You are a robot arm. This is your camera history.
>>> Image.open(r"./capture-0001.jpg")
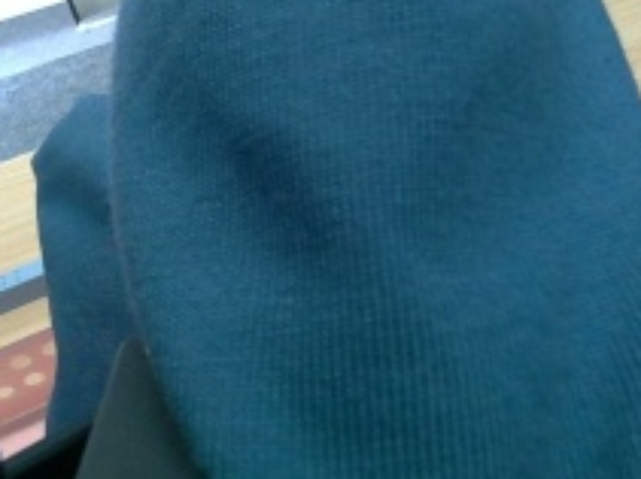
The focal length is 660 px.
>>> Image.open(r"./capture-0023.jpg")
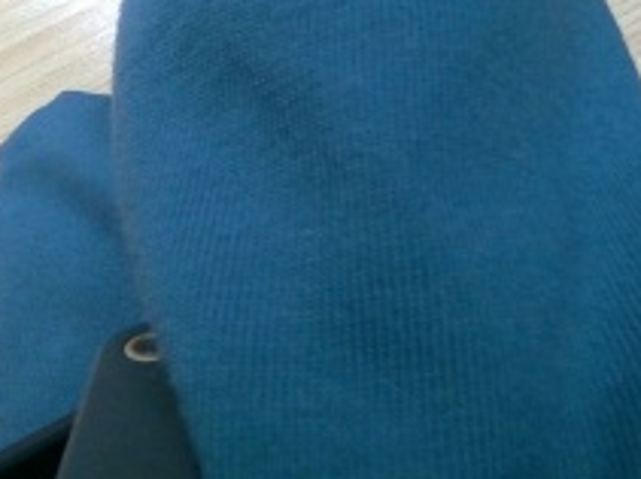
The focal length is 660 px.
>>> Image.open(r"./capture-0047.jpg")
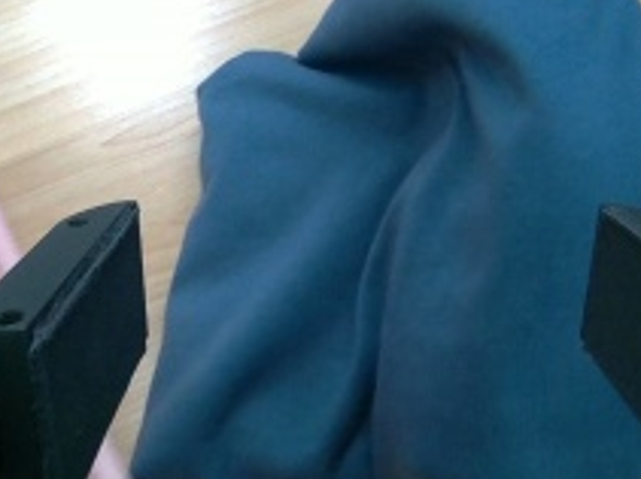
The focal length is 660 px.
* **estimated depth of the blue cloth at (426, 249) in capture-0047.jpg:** 15.8 centimeters.
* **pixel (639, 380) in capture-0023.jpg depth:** 6.3 centimeters.
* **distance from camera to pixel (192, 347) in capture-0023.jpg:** 6.4 centimeters.
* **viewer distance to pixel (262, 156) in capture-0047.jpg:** 23.4 centimeters.
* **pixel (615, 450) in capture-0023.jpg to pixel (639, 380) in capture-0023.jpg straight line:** 0.7 centimeters.
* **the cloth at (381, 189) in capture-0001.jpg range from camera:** 6.0 centimeters.
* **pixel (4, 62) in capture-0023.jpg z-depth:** 22.6 centimeters.
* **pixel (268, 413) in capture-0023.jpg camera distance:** 6.1 centimeters.
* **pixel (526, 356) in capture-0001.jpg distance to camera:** 6.1 centimeters.
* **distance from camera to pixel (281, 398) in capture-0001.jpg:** 6.2 centimeters.
